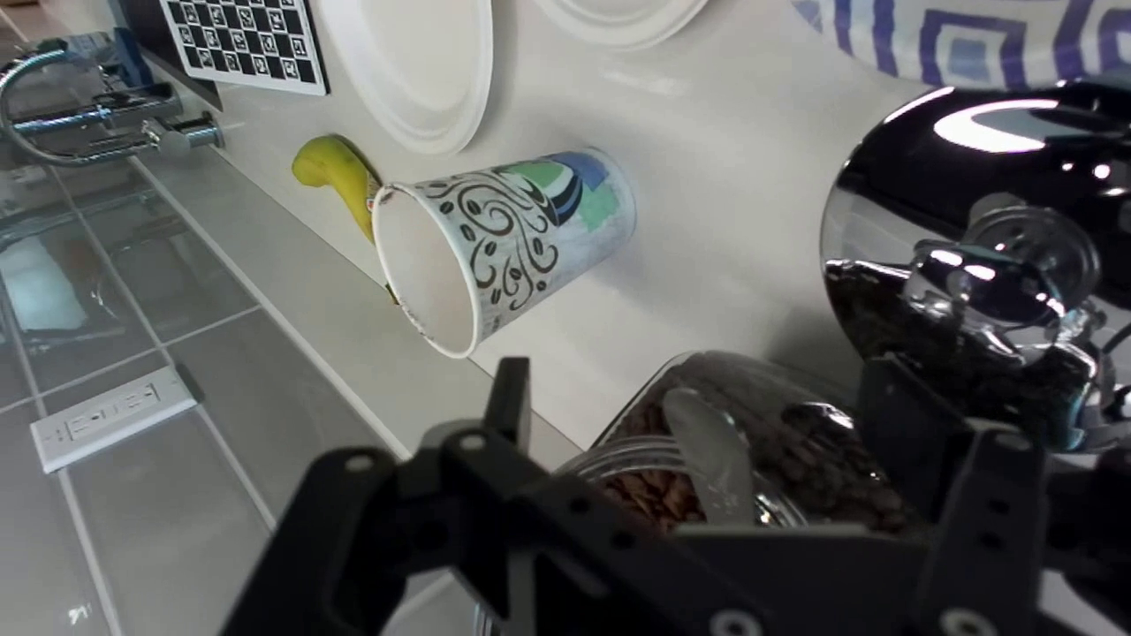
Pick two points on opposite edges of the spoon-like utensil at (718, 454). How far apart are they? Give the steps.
Real size ≈ 2.1 cm
Endpoints: (686, 468), (749, 442)
Size in pixels = √((749 − 686)² + (468 − 442)²) = 68 px
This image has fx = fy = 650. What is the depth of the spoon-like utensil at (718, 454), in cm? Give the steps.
Distance from the camera = focal length × real size / size in pixels = 650 × 2.1 / 68 = 20.1 cm
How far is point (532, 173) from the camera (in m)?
0.311
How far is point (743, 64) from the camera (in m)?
0.259
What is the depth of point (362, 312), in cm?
65.1
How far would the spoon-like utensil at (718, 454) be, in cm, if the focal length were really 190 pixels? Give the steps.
Distance from the camera = focal length × real size / size in pixels = 190 × 2.1 / 68 = 5.9 cm
